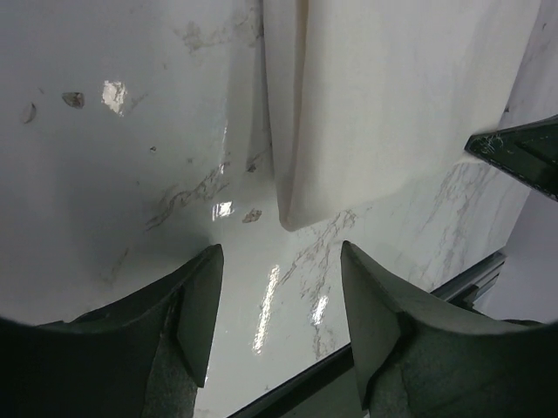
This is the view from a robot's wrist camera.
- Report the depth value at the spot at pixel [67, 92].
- About 0.093 m.
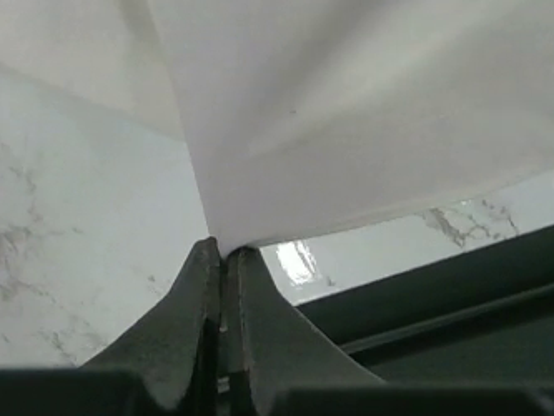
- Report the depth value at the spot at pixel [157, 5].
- About 0.238 m.
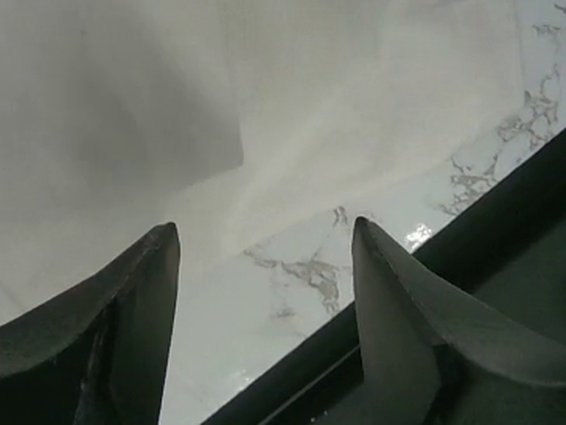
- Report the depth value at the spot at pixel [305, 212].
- About 0.244 m.
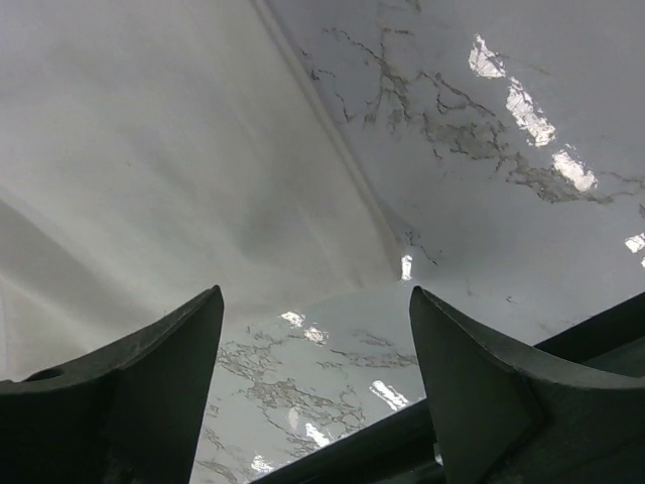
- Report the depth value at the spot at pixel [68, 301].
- About 0.210 m.
